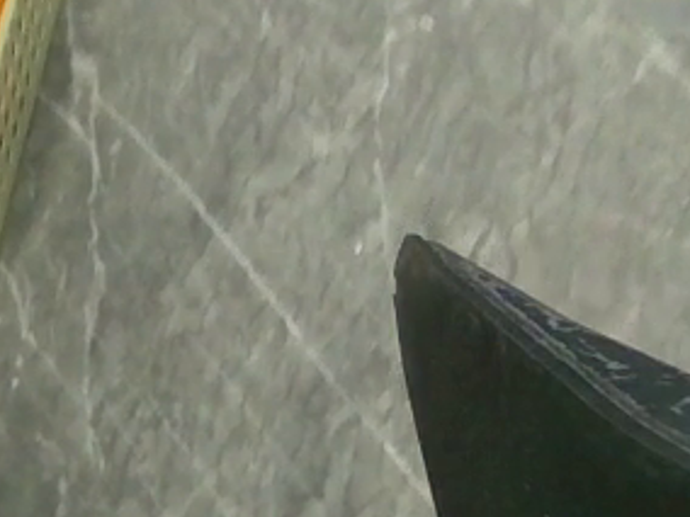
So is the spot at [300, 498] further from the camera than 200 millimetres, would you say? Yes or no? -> yes
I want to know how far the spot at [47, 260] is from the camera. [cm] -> 52.1
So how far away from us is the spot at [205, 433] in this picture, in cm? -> 49.5
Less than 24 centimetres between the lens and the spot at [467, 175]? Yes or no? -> no
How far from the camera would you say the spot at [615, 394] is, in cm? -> 9.8
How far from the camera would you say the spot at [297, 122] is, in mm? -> 544
